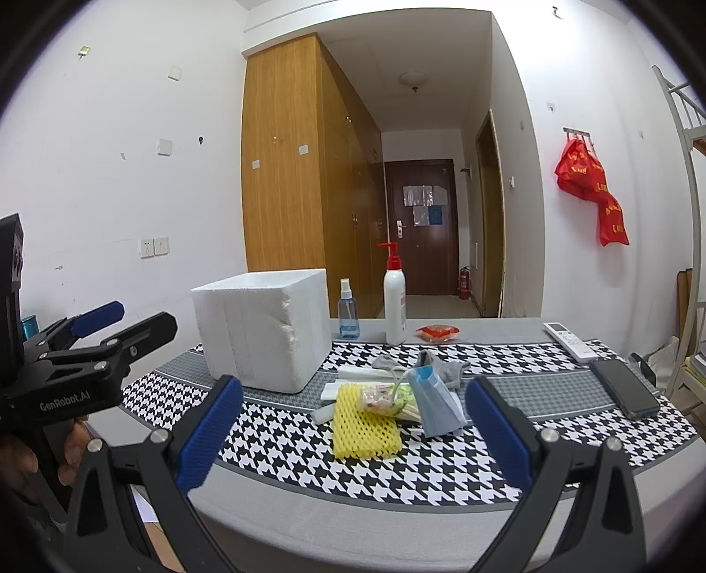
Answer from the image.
I want the one farther from the camera, pixel column 347, row 309 or pixel column 271, row 394. Answer: Pixel column 347, row 309.
Identify whichever of pixel column 133, row 208 and pixel column 188, row 259 lies farther from the camera. Answer: Pixel column 188, row 259.
Pixel column 535, row 215 vs pixel column 268, row 155, which is nearer the lens? Answer: Pixel column 535, row 215.
Is pixel column 517, row 102 less than 80 centimetres from the camera? (yes/no) Answer: No.
